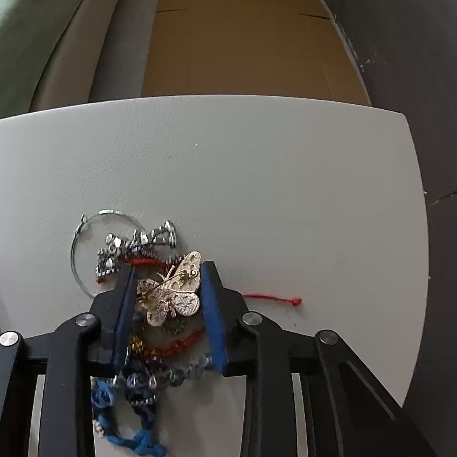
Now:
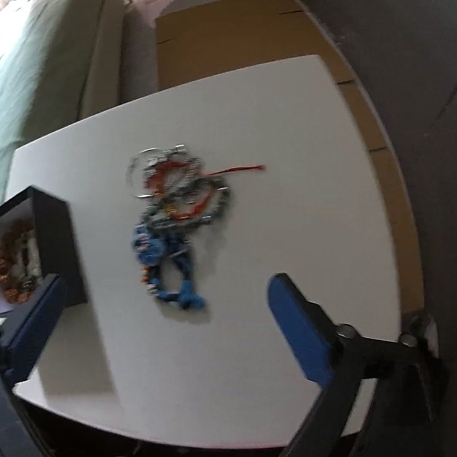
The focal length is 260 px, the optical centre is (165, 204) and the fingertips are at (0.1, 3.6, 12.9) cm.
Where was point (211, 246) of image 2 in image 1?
[190, 398]
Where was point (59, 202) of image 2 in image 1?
out of view
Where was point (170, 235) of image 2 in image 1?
[130, 384]
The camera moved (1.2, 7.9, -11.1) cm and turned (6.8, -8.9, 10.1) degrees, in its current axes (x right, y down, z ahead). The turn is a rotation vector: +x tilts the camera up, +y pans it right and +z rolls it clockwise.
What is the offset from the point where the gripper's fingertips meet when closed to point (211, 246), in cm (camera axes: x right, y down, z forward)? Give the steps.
In image 1: (190, 398)
Lens distortion: too large to triangulate
Estimated depth ≈ 20.5 cm
Right of the camera = (x − centre x) × depth / focal length = (211 − 165) × 20.5 / 260 = 3.6 cm
Down from the camera = (y − centre y) × depth / focal length = (246 − 204) × 20.5 / 260 = 3.3 cm
Offset = (right, down, depth) − fingertips = (3.6, 3.3, 20.5) − (0.1, 3.6, 12.9) = (3.5, -0.3, 7.6) cm
Would closing now pinch that exact spot? no
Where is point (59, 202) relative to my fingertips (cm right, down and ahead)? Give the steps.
In image 1: out of view, so can't triangulate
Estimated depth ≈ 26.0 cm
Right of the camera ≈ -11.2 cm
Down from the camera ≈ -0.2 cm
Offset = (right, down, depth) − fingertips = (-11.2, -0.2, 26.0) − (0.1, 3.6, 12.9) = (-11.3, -3.8, 13.1) cm
Would closing now pinch that exact spot? no
